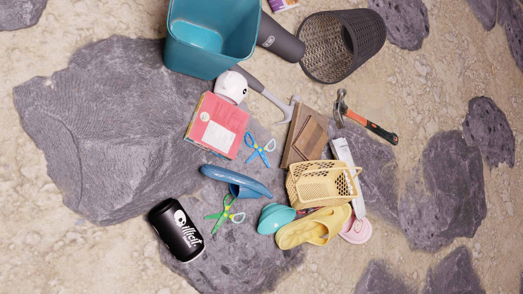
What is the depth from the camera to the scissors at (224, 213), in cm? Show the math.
Edge pixels: (211, 233), (245, 213)
Physical span parallel to the image plane: about 10.7 cm
Apparent span = sqrt((245 - 211)^2 + (233 - 213)^2) = 39 px
Focal length: about 370 px
Depth = focal length * physical span / apparent span = 370 * 10.7 / 39 = 101.5 cm
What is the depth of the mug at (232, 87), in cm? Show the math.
Edge pixels: (217, 77), (246, 95)
Physical span parallel to the image plane: about 9.3 cm
Apparent span = sqrt((246 - 217)^2 + (95 - 77)^2) = 34 px
Depth = focal length * physical span / apparent span = 370 * 9.3 / 34 = 101.2 cm
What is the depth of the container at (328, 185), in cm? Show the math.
Edge pixels: (285, 179), (361, 170)
Physical span parallel to the image plane: about 21.6 cm
Apparent span = sqrt((361 - 285)^2 + (179 - 170)^2) = 77 px
Depth = focal length * physical span / apparent span = 370 * 21.6 / 77 = 103.8 cm
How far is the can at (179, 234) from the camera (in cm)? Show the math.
Edge pixels: (158, 203), (196, 258)
Physical span parallel to the image plane: about 16.0 cm
Apparent span = sqrt((196 - 158)^2 + (258 - 203)^2) = 67 px
Depth = focal length * physical span / apparent span = 370 * 16.0 / 67 = 88.4 cm
